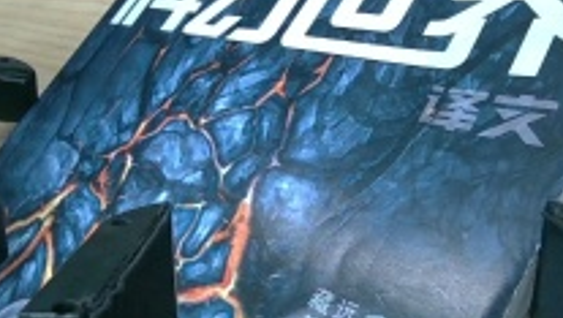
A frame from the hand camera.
From the lens, point (240,286) is about 122 millimeters away.
From point (55,207) to point (254,235) it is 73 millimeters.
With point (303,294) set to zero depth, point (63,218) sits at 53 millimeters.
Point (55,207) has a depth from the camera of 171 millimeters.
Seen from the camera, point (178,69) lies at a depth of 180 millimeters.
The distance from the camera to point (542,248) comes out to 92 millimeters.
